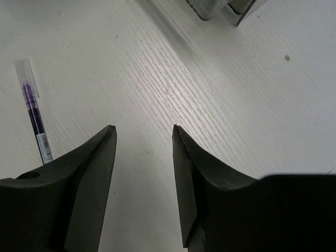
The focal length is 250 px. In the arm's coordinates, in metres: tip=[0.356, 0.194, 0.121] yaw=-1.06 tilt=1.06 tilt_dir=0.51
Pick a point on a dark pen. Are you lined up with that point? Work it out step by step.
Dark pen: pixel (35, 117)
Going straight down, the gripper lands at: (147, 138)
Error right in the picture ≈ -0.115 m
Error up in the picture ≈ 0.021 m
Picture right, in the arm's axes = (cos(yaw), sin(yaw)) = (cos(-1.06), sin(-1.06)) = (0.489, -0.872)
Picture up, in the arm's axes = (-sin(yaw), cos(yaw)) = (0.872, 0.489)
Move = error right × picture right + error up × picture up = -0.115 × (0.489, -0.872) + 0.021 × (0.872, 0.489) = (-0.038, 0.111) m
New position = tip + move = (0.356, 0.194) + (-0.038, 0.111) = (0.318, 0.305) m
Distance to move = √((-0.038)² + 0.111²) = 0.117 m
Lined up (within 0.02 m)? 0.117 ≥ 0.02, so no
